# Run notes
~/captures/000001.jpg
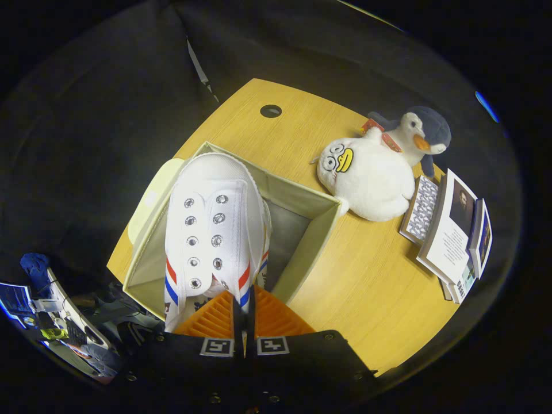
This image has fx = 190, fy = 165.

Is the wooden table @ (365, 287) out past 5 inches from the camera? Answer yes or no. Yes.
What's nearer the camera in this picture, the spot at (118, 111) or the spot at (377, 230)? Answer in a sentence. The spot at (377, 230) is nearer.
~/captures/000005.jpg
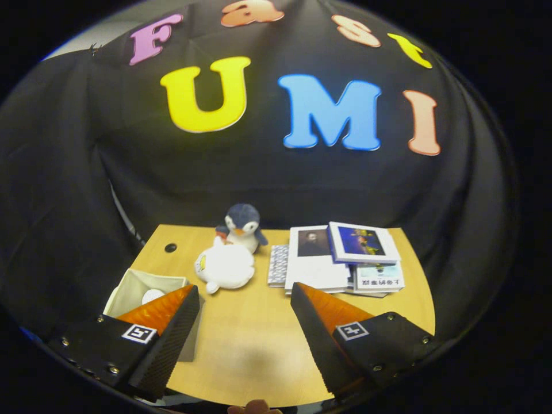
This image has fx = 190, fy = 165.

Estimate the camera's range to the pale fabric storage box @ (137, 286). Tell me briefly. Depth: 13.8 inches.
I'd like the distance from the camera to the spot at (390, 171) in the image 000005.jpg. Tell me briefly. 21.3 inches from the camera.
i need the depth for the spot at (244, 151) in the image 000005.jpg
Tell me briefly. Estimated at 22.1 inches.
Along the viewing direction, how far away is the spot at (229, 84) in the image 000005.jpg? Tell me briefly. Around 16.2 inches.
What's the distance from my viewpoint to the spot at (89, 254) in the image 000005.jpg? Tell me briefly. Roughly 24.0 inches.
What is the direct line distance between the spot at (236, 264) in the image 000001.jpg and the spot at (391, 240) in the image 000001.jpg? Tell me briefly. About 12.2 inches, straight-line.
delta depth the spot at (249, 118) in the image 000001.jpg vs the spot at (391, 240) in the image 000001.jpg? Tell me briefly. Roughly 2.3 inches.
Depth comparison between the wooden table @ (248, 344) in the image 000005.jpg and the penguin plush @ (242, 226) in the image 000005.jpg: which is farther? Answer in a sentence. The penguin plush is the more distant one.
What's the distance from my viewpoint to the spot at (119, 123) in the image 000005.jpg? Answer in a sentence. It's roughly 19.7 inches from the lens.
